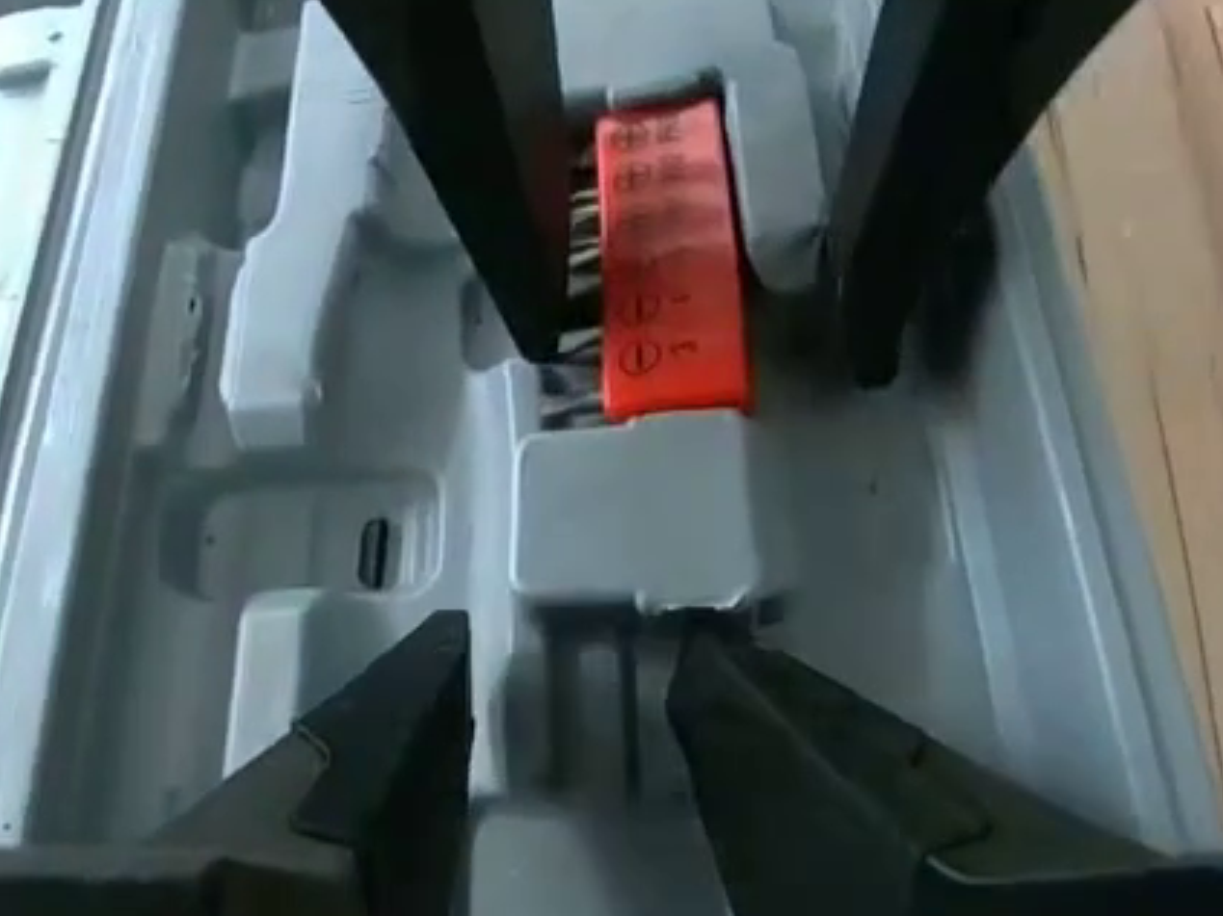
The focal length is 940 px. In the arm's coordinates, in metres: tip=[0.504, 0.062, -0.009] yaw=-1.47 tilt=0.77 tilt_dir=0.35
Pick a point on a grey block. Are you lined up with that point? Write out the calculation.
Grey block: pixel (634, 510)
Going straight down, the gripper lands at: (577, 651)
Error right in the image ≈ 0.009 m
Error up in the image ≈ 0.010 m
Image right, in the arm's axes = (cos(yaw), sin(yaw)) = (cos(-1.47), sin(-1.47)) = (0.101, -0.995)
Image up, in the arm's axes = (-sin(yaw), cos(yaw)) = (0.995, 0.101)
Move = error right · image right + error up · image up = 0.009 · (0.101, -0.995) + 0.010 · (0.995, 0.101) = (0.011, -0.008) m
New position = tip + move = (0.504, 0.062) + (0.011, -0.008) = (0.515, 0.054) m
Distance to move = √(0.011² + (-0.008)²) = 0.014 m
Lined up (within 0.02 m)? 0.014 < 0.02, so yes
